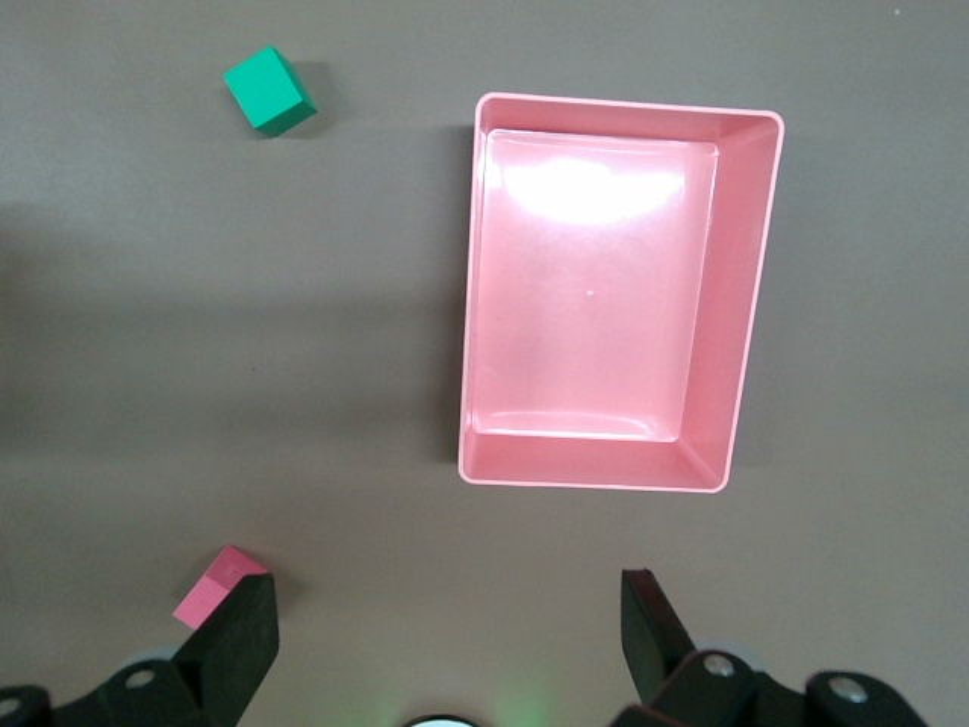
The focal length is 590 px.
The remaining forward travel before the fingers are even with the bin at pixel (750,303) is 34.2 centimeters.
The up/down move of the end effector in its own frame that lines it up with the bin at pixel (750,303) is 7.4 centimeters up.
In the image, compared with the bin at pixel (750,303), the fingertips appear lower.
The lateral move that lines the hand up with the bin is 23.7 centimeters to the right.
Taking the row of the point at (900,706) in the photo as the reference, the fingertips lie above it.
